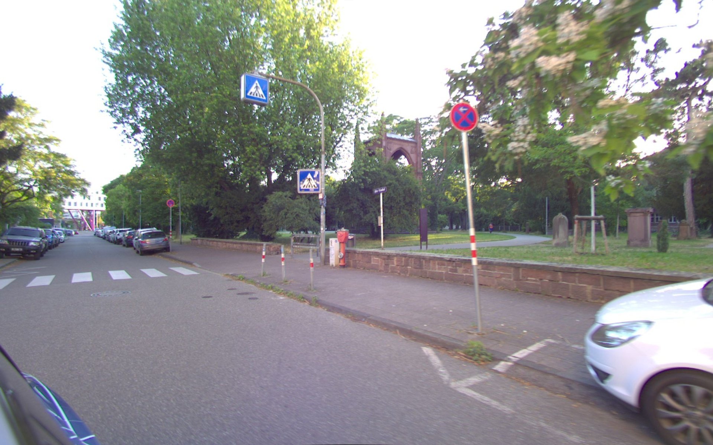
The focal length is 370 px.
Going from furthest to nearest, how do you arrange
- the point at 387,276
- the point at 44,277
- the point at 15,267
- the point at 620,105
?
the point at 15,267 → the point at 44,277 → the point at 387,276 → the point at 620,105

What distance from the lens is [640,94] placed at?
3.06m

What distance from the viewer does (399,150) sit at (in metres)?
36.9

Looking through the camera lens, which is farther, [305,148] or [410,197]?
[410,197]

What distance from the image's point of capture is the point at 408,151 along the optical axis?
37.3 metres

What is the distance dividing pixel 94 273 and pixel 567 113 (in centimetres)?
1484

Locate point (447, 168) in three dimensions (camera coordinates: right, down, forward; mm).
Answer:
(15424, -8134, 59206)

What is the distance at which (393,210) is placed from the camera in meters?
27.2

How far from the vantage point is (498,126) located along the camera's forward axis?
477cm

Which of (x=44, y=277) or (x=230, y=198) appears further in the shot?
(x=230, y=198)

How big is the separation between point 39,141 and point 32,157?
1942 millimetres

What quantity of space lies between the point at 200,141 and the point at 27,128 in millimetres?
23896

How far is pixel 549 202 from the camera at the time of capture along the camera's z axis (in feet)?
150

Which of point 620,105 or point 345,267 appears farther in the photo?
point 345,267

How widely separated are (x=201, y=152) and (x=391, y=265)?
19.5 metres

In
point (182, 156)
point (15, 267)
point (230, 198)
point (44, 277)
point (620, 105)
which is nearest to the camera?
point (620, 105)

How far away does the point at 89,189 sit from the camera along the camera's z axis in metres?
38.2

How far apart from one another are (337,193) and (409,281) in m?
18.7

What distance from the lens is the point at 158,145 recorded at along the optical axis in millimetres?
25127

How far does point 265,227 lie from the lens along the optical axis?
19670mm

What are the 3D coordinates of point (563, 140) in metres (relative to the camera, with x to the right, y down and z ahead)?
(6.95, -2.56, 12.15)

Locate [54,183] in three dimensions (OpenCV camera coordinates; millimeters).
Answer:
(-28262, -3467, 35347)

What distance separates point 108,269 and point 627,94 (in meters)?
16.8
